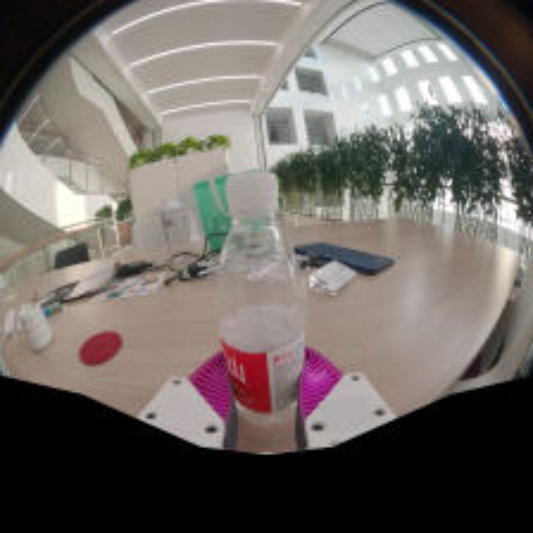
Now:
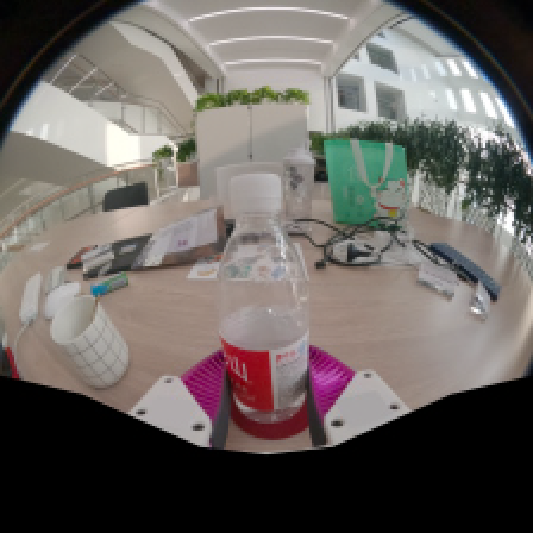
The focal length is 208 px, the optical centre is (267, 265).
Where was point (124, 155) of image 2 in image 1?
[72, 216]
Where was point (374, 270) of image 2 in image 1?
[213, 277]
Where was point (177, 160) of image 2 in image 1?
[116, 219]
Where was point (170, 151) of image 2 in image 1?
[110, 210]
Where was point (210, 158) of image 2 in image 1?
[144, 214]
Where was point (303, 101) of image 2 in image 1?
[224, 145]
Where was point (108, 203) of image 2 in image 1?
[59, 261]
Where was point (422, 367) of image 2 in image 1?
[203, 336]
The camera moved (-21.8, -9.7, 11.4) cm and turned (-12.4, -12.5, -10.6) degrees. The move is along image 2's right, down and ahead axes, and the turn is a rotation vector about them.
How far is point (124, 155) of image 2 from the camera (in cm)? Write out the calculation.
Same point in image 1: (72, 216)
Lens distortion: too large to triangulate
Depth by eye ≈ 336.8 cm
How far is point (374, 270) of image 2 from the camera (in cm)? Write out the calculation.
Same point in image 1: (213, 277)
Lens distortion: too large to triangulate
Depth by eye ≈ 35.7 cm
